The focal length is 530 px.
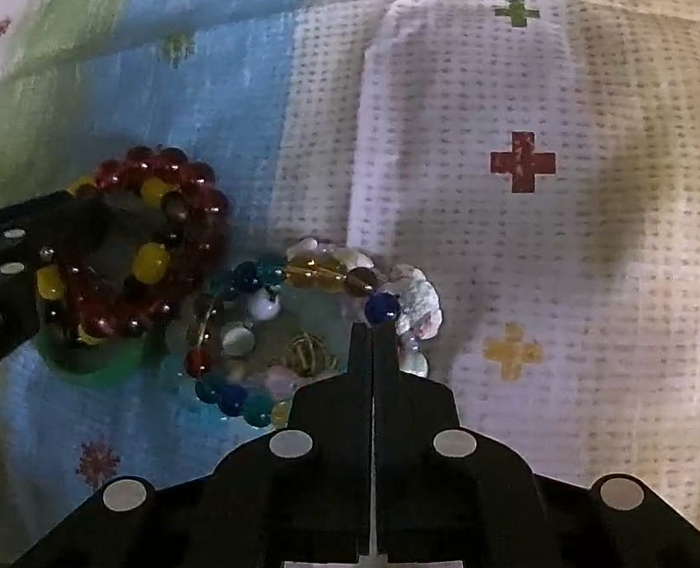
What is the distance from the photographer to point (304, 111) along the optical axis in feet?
0.58

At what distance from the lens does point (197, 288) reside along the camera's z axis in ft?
0.56

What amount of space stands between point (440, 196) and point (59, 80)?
0.21m

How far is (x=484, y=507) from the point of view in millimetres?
69

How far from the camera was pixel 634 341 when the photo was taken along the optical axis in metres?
0.13

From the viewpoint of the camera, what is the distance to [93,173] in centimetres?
19.9

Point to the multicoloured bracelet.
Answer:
(295, 332)

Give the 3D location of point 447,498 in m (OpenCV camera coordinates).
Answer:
(0.014, 0.034, 0.077)

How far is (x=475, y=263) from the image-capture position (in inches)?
5.86

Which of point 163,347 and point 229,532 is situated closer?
point 229,532

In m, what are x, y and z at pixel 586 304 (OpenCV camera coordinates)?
(0.065, 0.007, 0.137)

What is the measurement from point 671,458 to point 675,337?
3.5 centimetres

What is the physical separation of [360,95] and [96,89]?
136mm

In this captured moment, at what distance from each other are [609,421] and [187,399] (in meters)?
0.13

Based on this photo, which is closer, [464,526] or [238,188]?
[464,526]

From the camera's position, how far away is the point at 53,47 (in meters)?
0.24

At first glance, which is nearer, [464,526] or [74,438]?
[464,526]

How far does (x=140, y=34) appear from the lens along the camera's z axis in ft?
0.71
